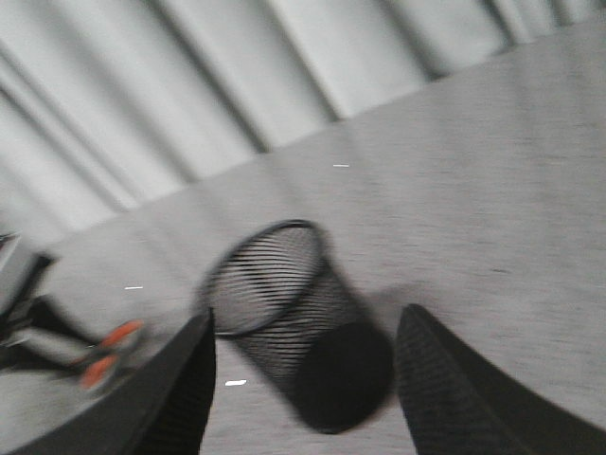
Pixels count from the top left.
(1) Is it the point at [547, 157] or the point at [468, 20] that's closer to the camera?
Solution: point at [547, 157]
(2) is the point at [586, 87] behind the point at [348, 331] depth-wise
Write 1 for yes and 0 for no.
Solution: 1
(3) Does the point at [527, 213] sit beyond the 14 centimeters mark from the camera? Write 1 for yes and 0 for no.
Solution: 1
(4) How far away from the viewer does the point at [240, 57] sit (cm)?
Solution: 65.0
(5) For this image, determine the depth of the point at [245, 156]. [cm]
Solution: 75.9
